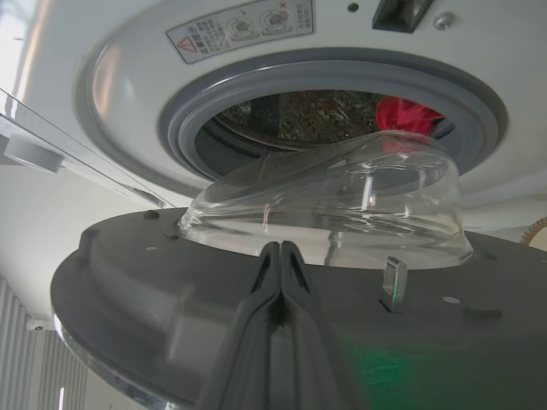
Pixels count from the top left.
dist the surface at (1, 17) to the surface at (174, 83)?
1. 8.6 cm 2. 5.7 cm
1
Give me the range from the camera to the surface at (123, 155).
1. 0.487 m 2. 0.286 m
2
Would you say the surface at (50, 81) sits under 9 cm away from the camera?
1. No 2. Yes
1
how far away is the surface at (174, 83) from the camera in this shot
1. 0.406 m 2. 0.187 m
2
